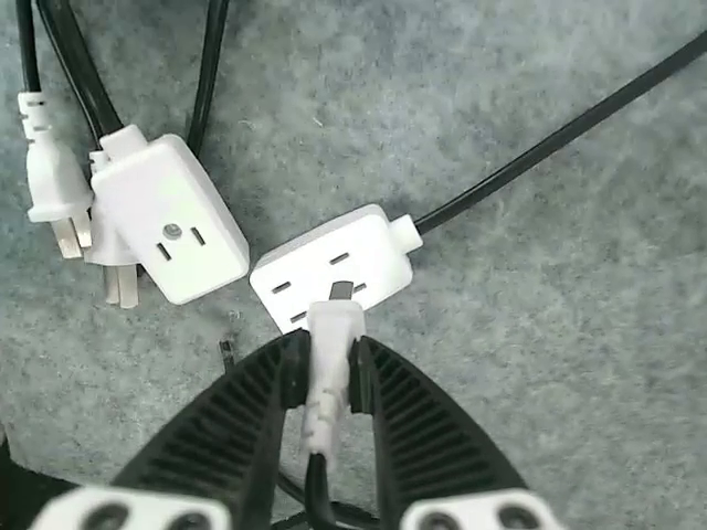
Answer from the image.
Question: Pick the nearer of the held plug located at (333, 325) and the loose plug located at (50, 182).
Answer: the held plug

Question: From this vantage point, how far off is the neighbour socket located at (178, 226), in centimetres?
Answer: 15.7 centimetres

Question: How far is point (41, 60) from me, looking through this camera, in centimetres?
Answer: 16.4 centimetres

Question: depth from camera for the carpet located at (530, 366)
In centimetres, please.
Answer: 19.1 centimetres

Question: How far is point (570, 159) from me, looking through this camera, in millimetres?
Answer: 167 millimetres

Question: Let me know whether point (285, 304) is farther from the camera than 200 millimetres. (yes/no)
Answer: no

